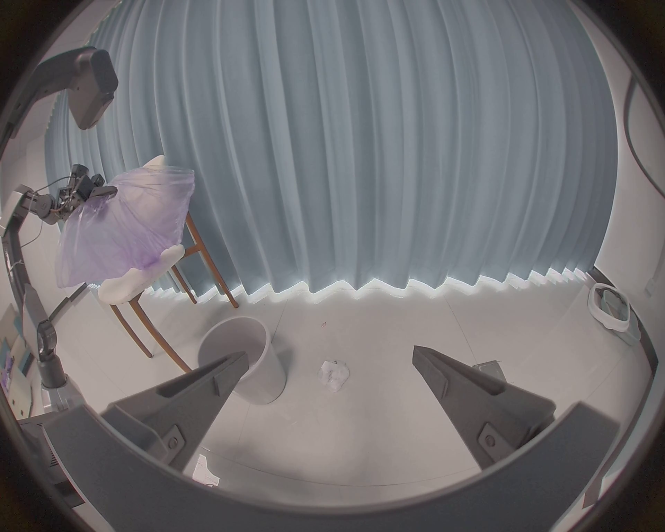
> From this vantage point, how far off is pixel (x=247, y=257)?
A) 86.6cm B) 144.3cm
A) 86.6cm
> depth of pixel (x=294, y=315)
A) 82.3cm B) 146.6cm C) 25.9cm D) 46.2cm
A) 82.3cm
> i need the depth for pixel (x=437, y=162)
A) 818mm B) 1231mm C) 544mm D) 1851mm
C) 544mm
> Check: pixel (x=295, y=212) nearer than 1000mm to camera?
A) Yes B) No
A) Yes
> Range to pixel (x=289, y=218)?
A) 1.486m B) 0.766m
B) 0.766m
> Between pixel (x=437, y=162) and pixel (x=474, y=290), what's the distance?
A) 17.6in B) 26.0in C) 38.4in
B) 26.0in
